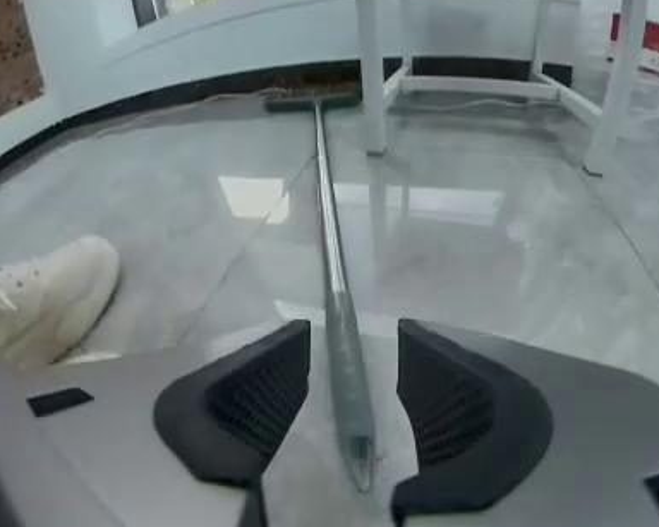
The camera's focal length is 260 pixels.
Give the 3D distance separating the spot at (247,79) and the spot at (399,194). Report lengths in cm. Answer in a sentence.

distance from the spot at (247,79) to the spot at (399,194) is roughly 84.9 centimetres

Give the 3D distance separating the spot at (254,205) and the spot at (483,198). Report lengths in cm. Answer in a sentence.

distance from the spot at (254,205) to the spot at (483,198) is roughly 30.8 centimetres

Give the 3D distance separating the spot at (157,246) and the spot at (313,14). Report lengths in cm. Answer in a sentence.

distance from the spot at (157,246) to the spot at (313,14) is roughly 78.6 centimetres

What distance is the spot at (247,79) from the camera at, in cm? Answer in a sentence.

The range from the camera to the spot at (247,79) is 78.6 centimetres.

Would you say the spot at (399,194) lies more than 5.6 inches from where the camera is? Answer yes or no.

Yes.

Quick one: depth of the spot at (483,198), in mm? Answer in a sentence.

From the viewpoint of this photo, the spot at (483,198) is 287 millimetres away.

